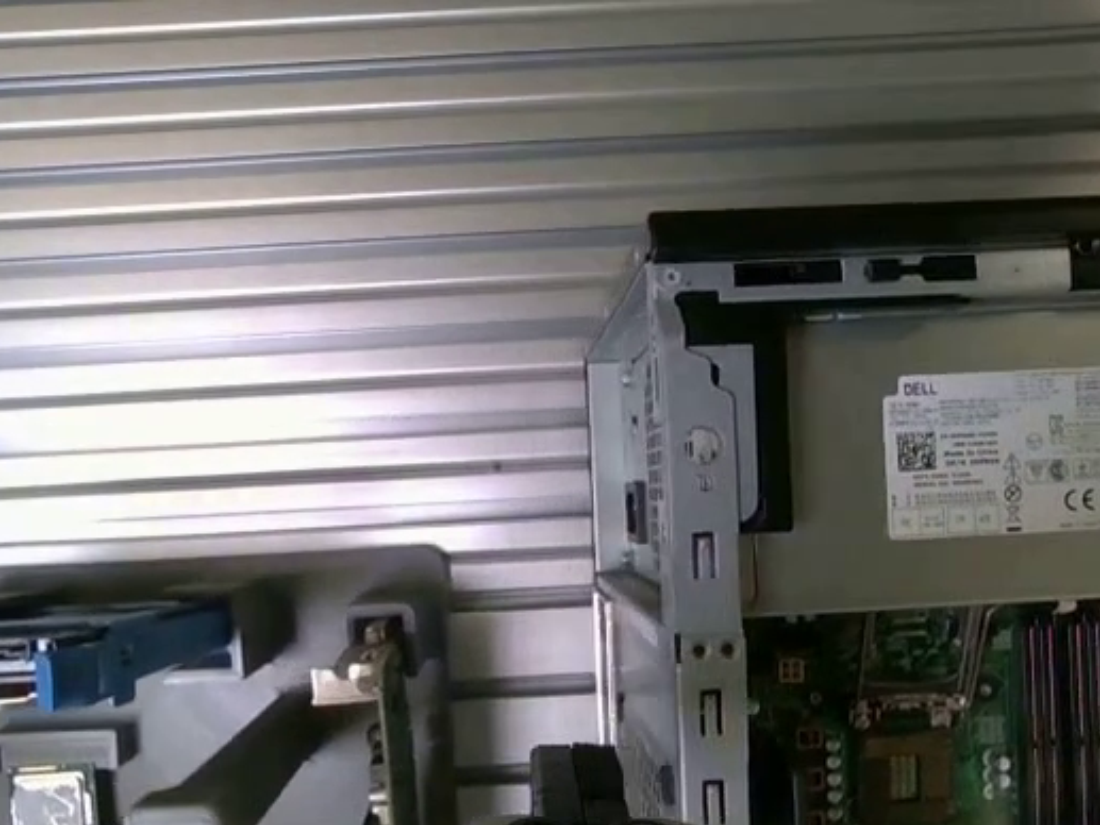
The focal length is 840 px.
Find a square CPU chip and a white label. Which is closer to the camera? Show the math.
Square CPU chip: pixel (52, 806), depth: about 35.9 cm
White label: pixel (1064, 447), depth: about 21.7 cm
Compare the depths: 21.7 < 35.9
Closer to the camera: white label
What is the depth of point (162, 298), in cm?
37.3
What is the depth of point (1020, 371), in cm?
21.7
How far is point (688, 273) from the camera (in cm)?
20.6
